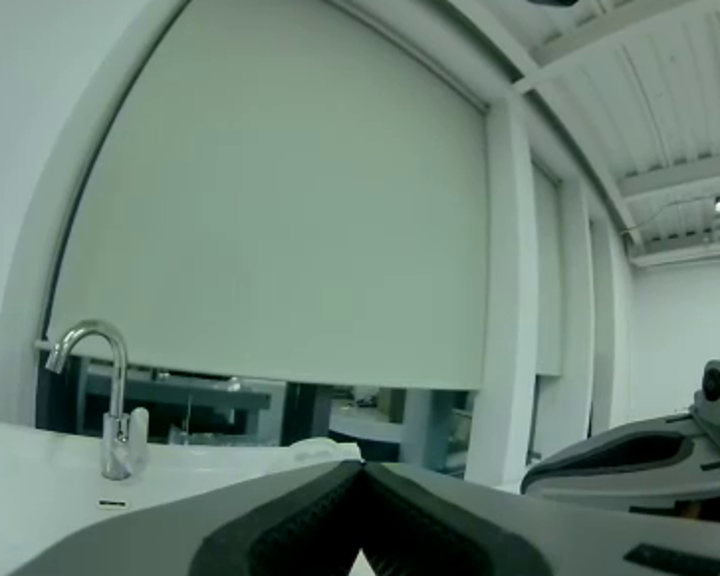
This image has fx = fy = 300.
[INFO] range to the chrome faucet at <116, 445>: 36.2 cm
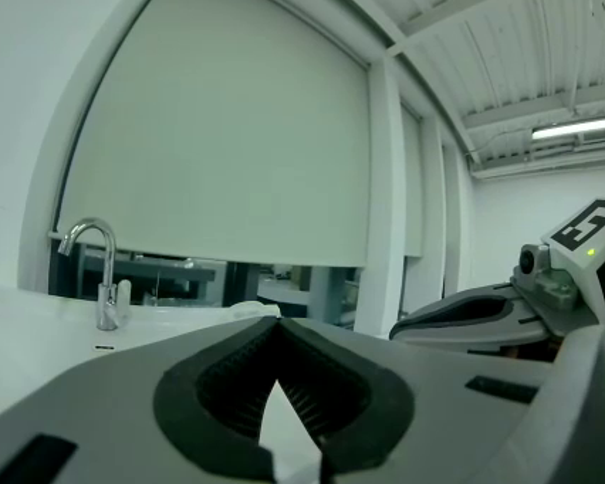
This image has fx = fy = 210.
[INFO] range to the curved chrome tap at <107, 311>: 36.9 cm
